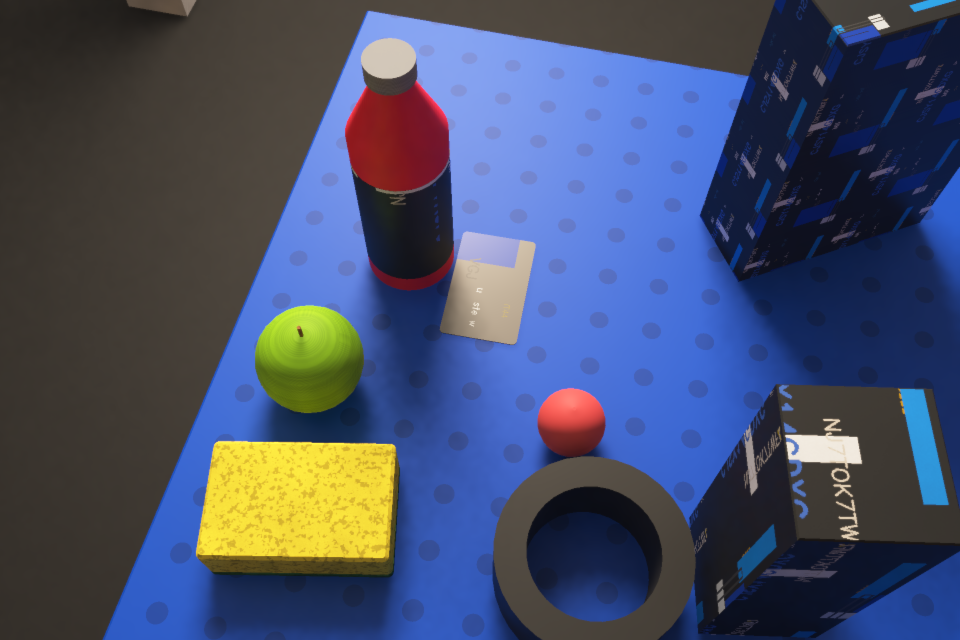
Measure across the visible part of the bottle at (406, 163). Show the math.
True size ≈ 5.9 cm
Endpoints: (351, 166), (449, 161)
Size in the image = √((449 − 351)² + (166 − 161)²) = 98 px
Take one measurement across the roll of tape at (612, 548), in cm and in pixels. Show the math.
True size ≈ 11.2 cm
Endpoints: (493, 548), (693, 548)
Size in the image = 693 − 493 = 200 px
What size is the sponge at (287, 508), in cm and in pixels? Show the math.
True size ≈ 11.3 cm
Endpoints: (203, 507), (397, 510)
Size in the image = √((397 − 203)² + (510 − 507)²) = 194 px
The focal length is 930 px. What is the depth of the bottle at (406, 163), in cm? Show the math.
Distance = focal length × true size / size in the image = 930 × 5.9 / 98 = 56.0 cm
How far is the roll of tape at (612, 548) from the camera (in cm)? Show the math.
Distance = focal length × true size / size in the image = 930 × 11.2 / 200 = 52.1 cm
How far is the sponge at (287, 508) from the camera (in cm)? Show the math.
Distance = focal length × true size / size in the image = 930 × 11.3 / 194 = 54.2 cm
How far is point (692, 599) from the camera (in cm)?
55.1
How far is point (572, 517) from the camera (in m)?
0.576
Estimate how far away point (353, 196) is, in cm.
69.6
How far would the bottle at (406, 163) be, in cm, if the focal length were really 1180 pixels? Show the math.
Distance = focal length × true size / size in the image = 1180 × 5.9 / 98 = 71.0 cm
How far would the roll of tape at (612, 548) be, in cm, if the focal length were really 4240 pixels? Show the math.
Distance = focal length × true size / size in the image = 4240 × 11.2 / 200 = 237.4 cm
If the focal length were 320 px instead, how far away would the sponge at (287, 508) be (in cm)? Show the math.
Distance = focal length × true size / size in the image = 320 × 11.3 / 194 = 18.6 cm
